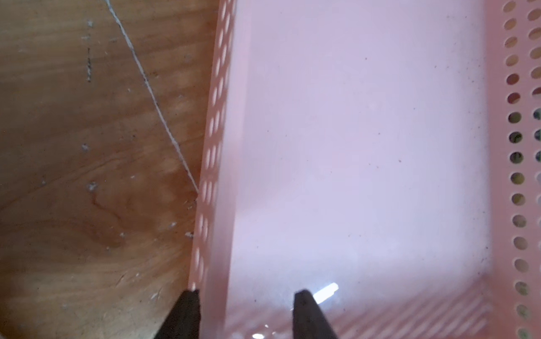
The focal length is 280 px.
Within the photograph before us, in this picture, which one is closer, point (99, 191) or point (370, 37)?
point (99, 191)

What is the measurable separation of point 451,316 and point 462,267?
0.112 ft

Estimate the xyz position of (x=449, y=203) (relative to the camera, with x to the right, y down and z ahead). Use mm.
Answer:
(132, 22, 229)

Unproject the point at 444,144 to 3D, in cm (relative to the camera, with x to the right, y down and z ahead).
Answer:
(13.0, -1.9, 22.9)

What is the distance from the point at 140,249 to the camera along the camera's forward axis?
142 millimetres

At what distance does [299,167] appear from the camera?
0.581 feet

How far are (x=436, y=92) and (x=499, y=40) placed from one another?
2.99 inches

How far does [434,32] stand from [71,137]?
26.3 centimetres

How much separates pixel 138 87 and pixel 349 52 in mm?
139

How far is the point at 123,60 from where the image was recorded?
13.8 cm

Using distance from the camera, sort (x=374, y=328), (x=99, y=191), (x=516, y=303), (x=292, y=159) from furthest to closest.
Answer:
1. (x=516, y=303)
2. (x=374, y=328)
3. (x=292, y=159)
4. (x=99, y=191)

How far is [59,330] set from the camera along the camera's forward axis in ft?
0.416

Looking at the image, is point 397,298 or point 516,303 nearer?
point 397,298

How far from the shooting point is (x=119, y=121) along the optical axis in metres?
0.137

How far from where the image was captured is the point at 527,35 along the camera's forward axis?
22.7cm

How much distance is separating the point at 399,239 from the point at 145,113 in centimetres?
18.2

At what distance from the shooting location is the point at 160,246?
14.6 cm

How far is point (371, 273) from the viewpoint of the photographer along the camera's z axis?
19.8 cm

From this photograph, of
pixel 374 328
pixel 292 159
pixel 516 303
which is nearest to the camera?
pixel 292 159

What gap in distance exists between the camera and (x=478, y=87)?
0.248 meters

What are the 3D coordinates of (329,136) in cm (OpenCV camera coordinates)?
(3.7, -2.1, 18.6)

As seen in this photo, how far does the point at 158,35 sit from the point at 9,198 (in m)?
0.104
